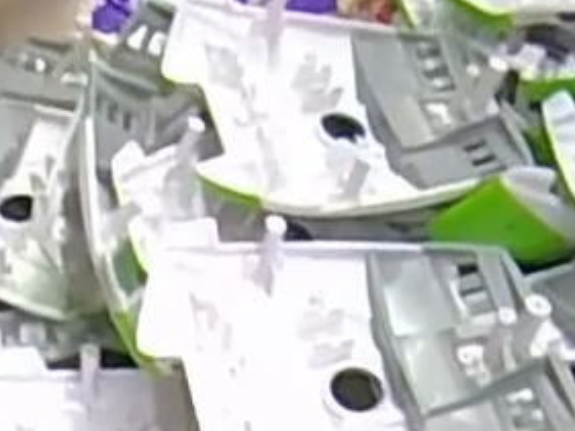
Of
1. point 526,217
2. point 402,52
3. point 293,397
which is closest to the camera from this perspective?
point 293,397

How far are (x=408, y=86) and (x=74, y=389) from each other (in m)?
0.156

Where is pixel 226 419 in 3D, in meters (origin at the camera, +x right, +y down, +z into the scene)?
(-0.016, 0.055, 0.350)

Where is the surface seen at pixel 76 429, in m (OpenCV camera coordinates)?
(-0.063, 0.065, 0.392)

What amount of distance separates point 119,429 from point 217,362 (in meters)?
0.052

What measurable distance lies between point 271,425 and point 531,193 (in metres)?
0.120

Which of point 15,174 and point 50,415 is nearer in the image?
point 50,415

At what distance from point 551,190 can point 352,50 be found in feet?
0.290

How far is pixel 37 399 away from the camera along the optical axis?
393 millimetres

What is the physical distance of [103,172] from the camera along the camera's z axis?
405 mm

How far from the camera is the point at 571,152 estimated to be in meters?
0.426

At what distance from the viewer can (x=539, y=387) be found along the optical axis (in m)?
0.365

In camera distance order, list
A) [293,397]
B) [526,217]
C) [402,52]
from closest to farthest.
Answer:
[293,397], [526,217], [402,52]

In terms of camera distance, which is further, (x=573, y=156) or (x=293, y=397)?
(x=573, y=156)

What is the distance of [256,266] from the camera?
0.382 m

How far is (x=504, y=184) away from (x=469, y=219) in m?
0.016

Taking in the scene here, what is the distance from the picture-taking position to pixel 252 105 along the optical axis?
0.427m

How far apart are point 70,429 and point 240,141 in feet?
0.338

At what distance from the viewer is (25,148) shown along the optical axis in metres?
0.481

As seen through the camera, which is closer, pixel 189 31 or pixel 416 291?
pixel 416 291

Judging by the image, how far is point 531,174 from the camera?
16.23 inches

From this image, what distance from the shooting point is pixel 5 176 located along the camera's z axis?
473mm

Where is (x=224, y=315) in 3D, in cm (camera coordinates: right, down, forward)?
(-1.8, 2.9, 37.4)
